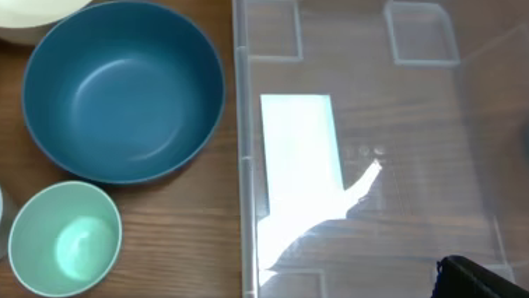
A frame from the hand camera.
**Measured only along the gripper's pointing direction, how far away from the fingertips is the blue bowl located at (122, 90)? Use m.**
0.339 meters

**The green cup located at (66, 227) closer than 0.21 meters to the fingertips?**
no

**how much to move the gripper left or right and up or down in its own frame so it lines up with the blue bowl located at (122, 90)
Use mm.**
93 millimeters left and 106 millimeters down

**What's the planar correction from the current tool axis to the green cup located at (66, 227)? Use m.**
0.129 meters left and 0.189 meters down

